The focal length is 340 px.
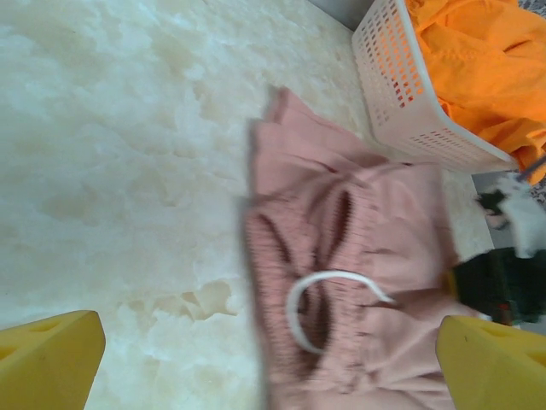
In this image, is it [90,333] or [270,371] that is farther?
[270,371]

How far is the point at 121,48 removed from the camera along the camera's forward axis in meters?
0.270

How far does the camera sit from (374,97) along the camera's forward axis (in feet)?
1.531

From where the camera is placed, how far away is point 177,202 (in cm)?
25.6

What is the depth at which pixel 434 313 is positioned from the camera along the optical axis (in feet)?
0.975

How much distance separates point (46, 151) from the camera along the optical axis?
21.1 centimetres

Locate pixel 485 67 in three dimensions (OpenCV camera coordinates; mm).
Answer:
(317, -205, 483)

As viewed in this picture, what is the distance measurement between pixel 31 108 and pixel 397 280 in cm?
32.8

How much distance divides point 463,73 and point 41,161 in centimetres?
54.2

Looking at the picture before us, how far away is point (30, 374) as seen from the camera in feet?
0.222

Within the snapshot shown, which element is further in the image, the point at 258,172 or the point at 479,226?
the point at 479,226

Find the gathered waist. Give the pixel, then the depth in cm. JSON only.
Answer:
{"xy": [341, 256], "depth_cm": 25.8}

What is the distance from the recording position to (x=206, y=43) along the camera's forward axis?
13.01 inches

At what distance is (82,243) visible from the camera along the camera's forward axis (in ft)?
0.677

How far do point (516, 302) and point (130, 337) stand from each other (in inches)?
12.08

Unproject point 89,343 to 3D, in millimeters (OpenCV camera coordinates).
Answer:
(-47, 36, 88)

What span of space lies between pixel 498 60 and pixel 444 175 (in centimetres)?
18.8

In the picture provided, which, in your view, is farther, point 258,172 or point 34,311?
point 258,172
